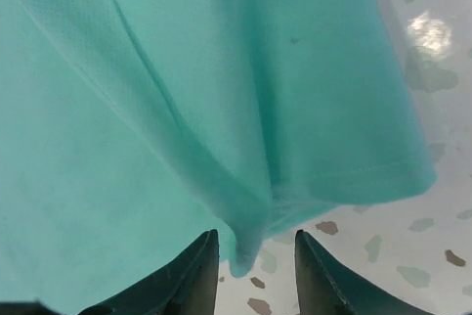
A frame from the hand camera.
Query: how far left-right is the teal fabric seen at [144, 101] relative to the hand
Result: Left: 4.8cm.
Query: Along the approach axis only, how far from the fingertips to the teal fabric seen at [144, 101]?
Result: 5.4cm.
